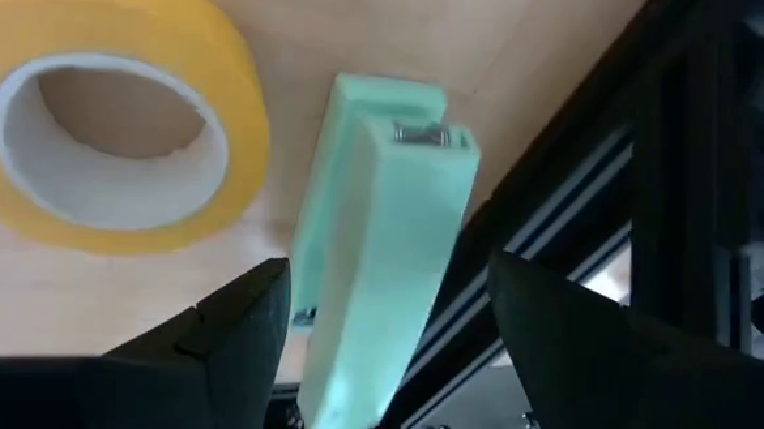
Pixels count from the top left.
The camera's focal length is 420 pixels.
If the yellow tape roll were pushed sideways toward the image's nearest edge, would it go right or left?
A: left B: right
Answer: A
Is the x-value of the pale green stapler larger than that of the yellow tape roll in the image?
A: no B: yes
Answer: B
